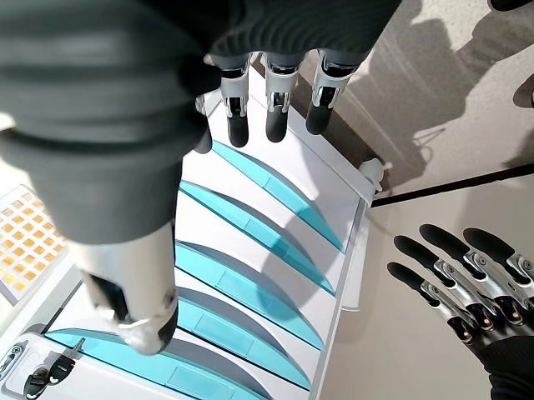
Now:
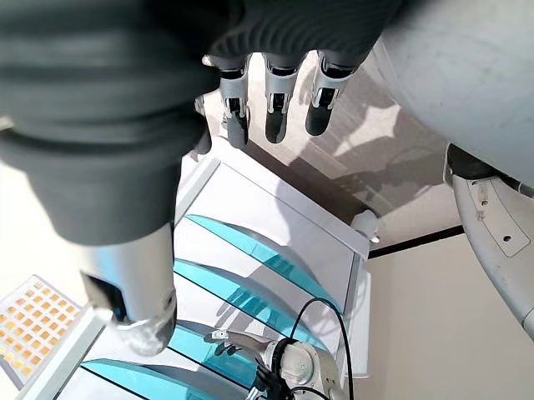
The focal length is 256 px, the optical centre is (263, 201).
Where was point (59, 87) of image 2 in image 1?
on the gripper
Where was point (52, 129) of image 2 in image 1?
on the gripper
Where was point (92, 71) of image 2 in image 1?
on the gripper
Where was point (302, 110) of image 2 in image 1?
hidden
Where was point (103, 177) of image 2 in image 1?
on the gripper
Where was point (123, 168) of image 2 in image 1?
on the gripper
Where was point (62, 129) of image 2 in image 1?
on the gripper
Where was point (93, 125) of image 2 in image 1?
on the gripper
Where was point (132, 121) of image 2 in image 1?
on the gripper
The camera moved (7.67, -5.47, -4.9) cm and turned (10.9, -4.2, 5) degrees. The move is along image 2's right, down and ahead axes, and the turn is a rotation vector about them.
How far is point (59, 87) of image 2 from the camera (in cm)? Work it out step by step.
In image 1: it moves with the camera, so can't triangulate
Depth ~ 4.0 cm
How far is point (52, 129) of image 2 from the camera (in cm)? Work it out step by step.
In image 1: it moves with the camera, so can't triangulate
Depth ~ 4.4 cm
